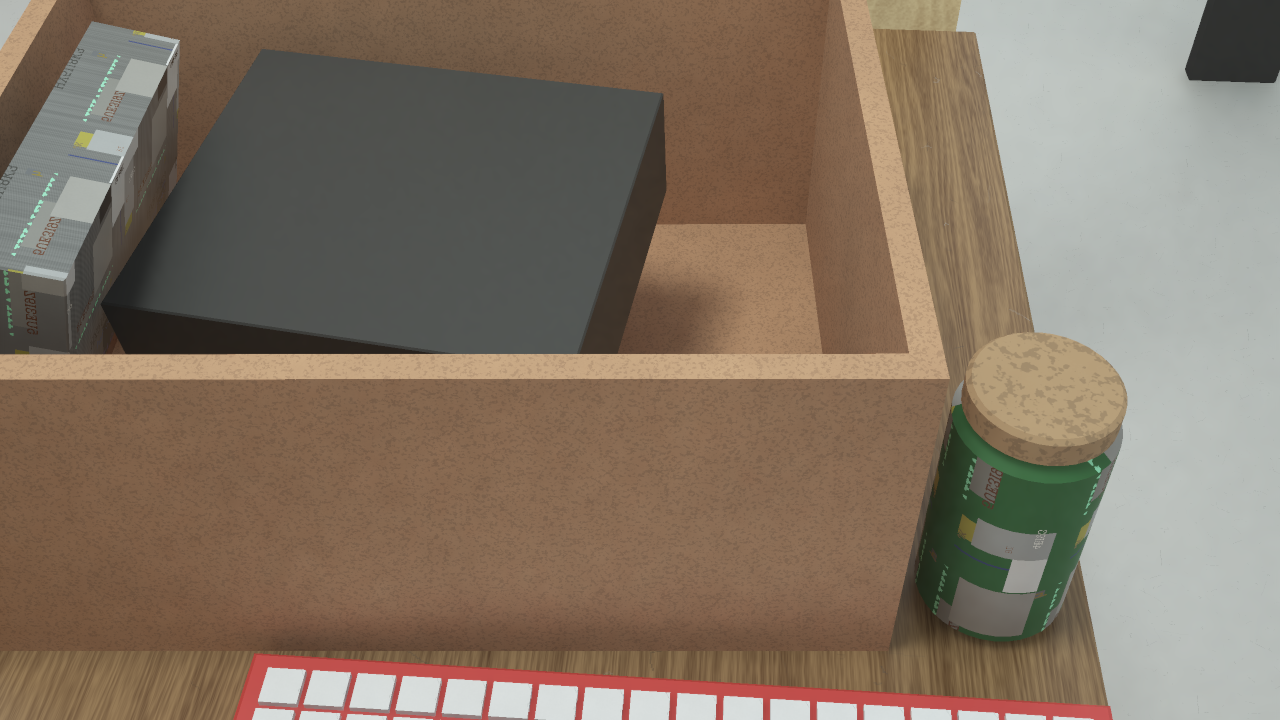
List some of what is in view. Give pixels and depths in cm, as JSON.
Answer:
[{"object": "box", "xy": [86, 190], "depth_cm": 53.7}]

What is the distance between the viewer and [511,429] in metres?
0.490

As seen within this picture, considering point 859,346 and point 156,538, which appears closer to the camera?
point 156,538

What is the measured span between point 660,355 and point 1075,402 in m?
0.162

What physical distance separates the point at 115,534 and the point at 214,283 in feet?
0.359

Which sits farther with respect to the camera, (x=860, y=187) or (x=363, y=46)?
(x=363, y=46)

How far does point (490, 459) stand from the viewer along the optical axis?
0.502 meters

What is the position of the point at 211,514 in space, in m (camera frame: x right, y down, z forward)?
(-0.166, 0.060, 0.526)

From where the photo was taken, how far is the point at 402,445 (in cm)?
49.7

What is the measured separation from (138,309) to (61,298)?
0.054m

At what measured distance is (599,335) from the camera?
1.867 feet

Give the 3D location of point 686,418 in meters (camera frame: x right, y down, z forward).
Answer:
(0.017, 0.021, 0.486)

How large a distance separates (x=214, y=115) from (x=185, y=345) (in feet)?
0.703

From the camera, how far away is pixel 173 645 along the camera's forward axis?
0.590 meters

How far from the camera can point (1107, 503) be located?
5.703 ft

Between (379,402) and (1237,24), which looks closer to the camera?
(379,402)

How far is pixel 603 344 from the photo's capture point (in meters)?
0.580

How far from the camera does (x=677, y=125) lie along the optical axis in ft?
2.440
